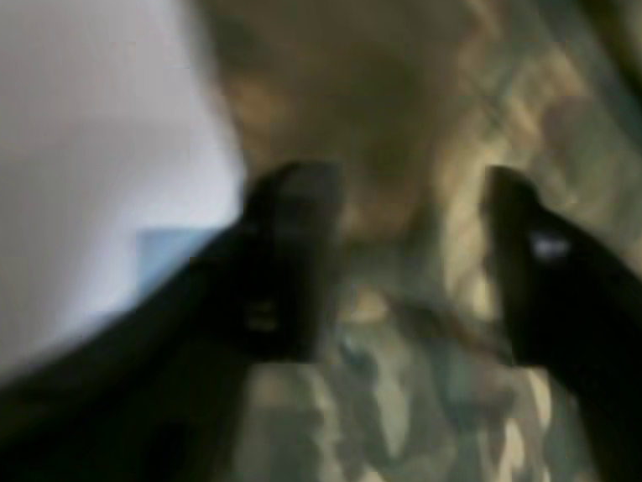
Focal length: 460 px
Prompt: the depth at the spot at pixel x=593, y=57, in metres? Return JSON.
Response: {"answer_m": 0.147}

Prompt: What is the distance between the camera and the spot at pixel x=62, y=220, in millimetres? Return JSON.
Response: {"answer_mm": 158}

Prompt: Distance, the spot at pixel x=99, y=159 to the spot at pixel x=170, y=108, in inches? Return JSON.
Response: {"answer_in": 1.1}

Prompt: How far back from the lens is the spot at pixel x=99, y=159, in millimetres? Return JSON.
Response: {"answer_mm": 155}

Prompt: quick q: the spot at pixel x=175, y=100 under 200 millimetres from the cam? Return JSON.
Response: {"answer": true}

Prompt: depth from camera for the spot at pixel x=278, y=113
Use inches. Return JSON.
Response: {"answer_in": 5.6}

